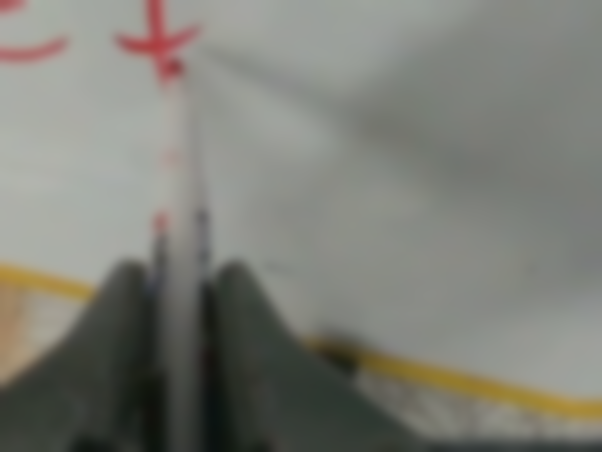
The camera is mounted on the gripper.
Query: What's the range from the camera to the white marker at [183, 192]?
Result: 155 millimeters
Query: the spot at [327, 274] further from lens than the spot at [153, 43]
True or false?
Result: true
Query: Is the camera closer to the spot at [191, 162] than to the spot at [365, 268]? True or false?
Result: true
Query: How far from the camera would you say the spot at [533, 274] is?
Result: 215 millimeters
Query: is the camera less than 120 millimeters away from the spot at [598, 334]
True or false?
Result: false
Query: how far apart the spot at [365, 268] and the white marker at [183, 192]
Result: 80 millimeters
